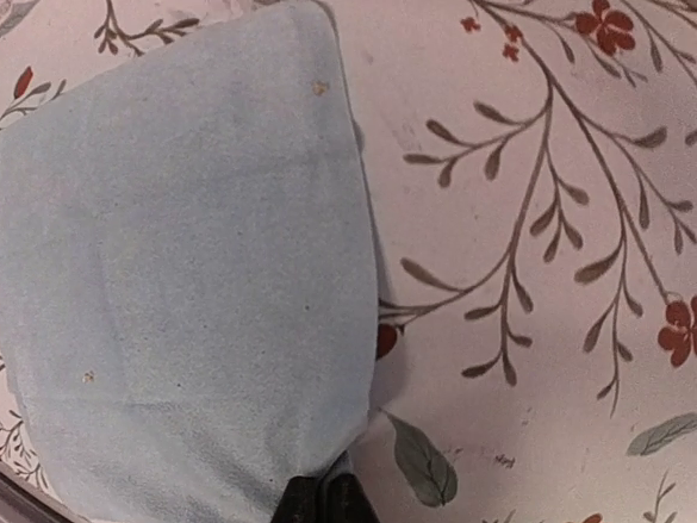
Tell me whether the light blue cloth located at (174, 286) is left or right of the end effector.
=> left
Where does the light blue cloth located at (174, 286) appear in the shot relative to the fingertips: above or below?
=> above
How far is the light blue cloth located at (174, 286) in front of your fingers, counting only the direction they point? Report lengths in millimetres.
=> 22
